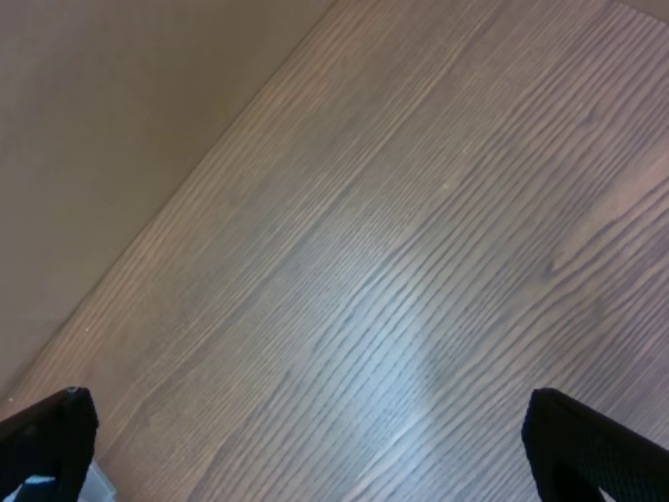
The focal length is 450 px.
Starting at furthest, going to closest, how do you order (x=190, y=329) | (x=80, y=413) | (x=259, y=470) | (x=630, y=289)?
(x=190, y=329), (x=259, y=470), (x=630, y=289), (x=80, y=413)

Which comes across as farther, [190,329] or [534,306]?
[190,329]

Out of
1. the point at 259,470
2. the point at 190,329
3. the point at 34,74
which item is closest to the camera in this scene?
the point at 34,74

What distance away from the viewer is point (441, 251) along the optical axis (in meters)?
0.461

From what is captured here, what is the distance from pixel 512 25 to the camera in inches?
19.32

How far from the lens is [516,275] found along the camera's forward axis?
0.441 metres

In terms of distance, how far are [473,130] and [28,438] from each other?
1.566ft

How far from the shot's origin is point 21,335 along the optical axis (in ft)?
1.652

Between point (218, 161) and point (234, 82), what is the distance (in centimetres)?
9.4

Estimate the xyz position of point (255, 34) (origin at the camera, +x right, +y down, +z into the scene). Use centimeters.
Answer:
(-8.6, -23.5, 48.2)

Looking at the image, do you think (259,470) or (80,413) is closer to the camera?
(80,413)

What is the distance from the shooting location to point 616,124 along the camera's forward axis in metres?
0.447

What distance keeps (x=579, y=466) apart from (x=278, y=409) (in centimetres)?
42.0

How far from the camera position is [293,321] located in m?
0.482

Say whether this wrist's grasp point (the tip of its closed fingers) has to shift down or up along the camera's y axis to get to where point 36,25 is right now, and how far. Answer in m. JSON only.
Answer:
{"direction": "up", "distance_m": 0.199}

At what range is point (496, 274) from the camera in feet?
1.459

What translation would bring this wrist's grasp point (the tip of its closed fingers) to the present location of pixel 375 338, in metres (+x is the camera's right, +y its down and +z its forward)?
(0.047, 0.053, 0.364)

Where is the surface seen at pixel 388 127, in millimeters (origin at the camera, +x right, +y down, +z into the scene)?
(58, -135, 501)

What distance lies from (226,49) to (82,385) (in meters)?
0.426

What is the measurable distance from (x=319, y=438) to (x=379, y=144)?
0.314 m

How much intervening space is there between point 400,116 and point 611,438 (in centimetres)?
46.3

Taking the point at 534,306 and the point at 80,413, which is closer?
the point at 80,413

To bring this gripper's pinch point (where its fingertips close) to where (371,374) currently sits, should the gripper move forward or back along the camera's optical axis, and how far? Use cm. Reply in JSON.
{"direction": "forward", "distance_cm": 35.8}

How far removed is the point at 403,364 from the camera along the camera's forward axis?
1.468 feet

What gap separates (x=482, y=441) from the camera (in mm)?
418

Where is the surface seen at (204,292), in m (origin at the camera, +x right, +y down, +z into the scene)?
(-0.151, 0.047, 0.513)

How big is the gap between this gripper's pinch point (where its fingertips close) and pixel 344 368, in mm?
375
